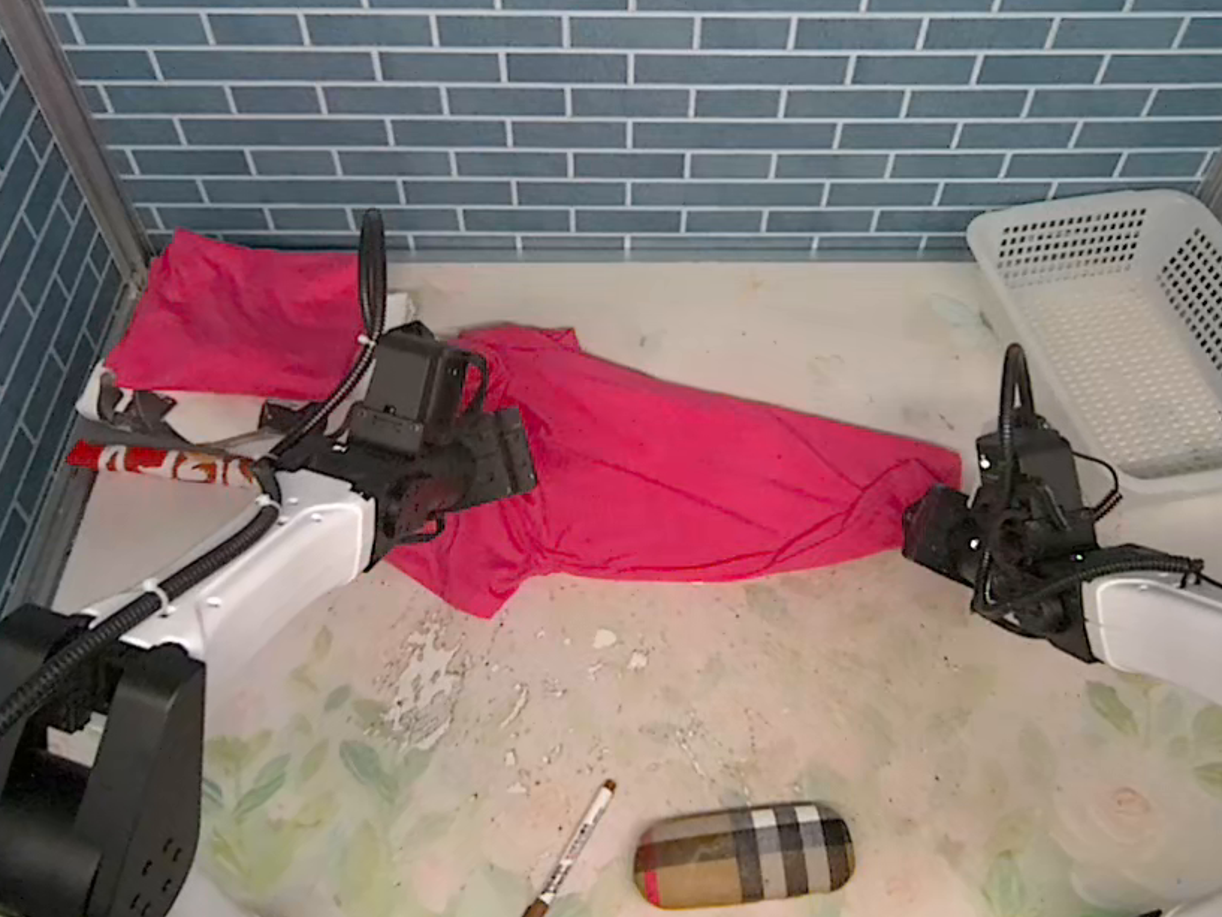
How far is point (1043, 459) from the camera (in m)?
0.74
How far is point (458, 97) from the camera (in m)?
1.11
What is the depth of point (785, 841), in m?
0.81
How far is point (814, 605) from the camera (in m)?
0.98
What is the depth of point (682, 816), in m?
0.85
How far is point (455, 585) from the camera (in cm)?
96.5
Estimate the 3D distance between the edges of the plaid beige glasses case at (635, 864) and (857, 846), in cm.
16.5
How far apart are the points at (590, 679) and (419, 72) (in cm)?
59.6
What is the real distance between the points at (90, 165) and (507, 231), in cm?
43.7
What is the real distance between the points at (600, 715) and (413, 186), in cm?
59.9
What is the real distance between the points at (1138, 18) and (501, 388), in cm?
70.1
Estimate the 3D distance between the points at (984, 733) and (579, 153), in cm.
68.1
